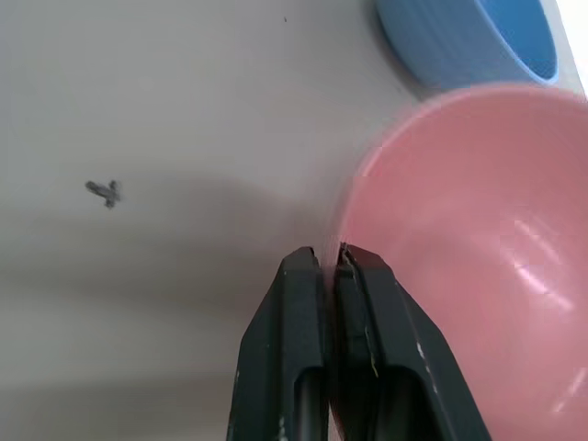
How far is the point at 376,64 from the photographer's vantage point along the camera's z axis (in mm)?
217

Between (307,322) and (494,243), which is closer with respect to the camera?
(307,322)

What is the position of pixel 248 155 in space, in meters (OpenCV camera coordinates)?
(-0.017, -0.027, 0.152)

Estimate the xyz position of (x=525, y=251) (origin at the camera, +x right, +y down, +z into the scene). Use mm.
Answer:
(96, 13, 146)

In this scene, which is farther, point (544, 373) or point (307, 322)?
point (544, 373)

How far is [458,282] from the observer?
0.457ft

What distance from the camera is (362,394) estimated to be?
0.06 m

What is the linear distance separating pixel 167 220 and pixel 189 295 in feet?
0.09

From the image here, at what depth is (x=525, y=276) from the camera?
14.7 centimetres

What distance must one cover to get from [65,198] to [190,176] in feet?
0.14

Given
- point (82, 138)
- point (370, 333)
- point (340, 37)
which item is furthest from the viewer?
point (340, 37)

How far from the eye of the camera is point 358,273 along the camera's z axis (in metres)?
0.07

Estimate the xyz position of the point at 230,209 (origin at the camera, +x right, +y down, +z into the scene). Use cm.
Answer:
(-2.3, -0.4, 14.0)

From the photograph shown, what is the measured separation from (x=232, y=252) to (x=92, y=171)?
0.178 feet

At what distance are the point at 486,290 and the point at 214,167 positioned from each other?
0.12 metres

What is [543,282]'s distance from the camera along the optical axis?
0.484 ft

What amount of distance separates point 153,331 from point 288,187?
79 mm

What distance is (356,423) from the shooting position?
2.63 inches

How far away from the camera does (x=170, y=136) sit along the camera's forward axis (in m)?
0.13

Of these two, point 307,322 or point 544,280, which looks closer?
point 307,322

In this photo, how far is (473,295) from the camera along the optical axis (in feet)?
0.46

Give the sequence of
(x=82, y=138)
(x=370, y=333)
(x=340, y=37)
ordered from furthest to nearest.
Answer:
(x=340, y=37)
(x=82, y=138)
(x=370, y=333)
